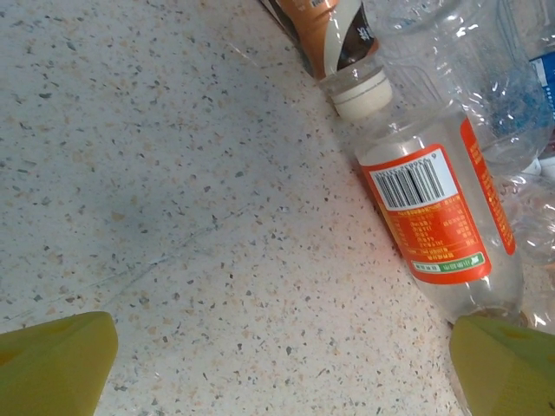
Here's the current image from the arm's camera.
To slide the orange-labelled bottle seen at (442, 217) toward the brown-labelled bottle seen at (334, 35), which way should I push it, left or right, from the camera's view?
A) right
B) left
B

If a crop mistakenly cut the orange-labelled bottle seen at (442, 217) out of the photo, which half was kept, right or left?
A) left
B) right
A

